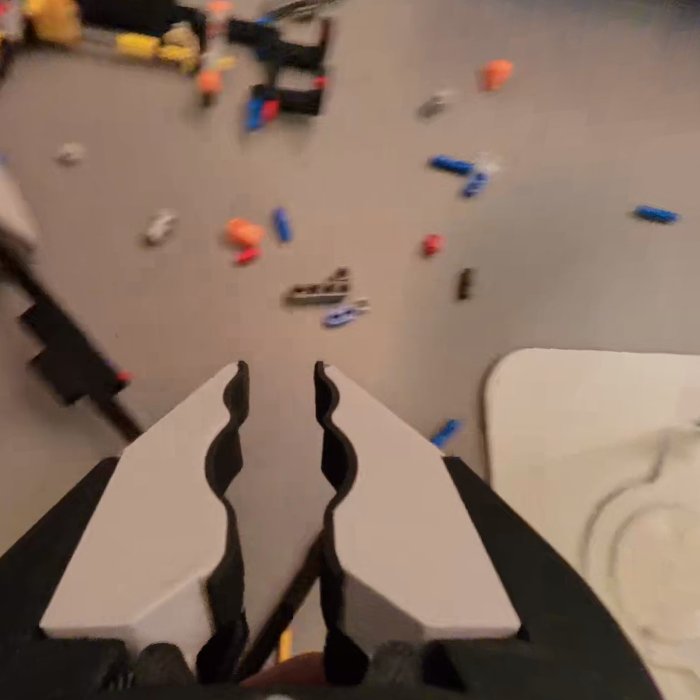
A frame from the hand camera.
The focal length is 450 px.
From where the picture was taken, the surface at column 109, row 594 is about 58 mm away.
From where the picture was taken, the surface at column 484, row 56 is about 317 mm away.
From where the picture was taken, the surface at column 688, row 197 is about 329 mm away.
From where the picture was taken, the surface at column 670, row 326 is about 295 mm away.
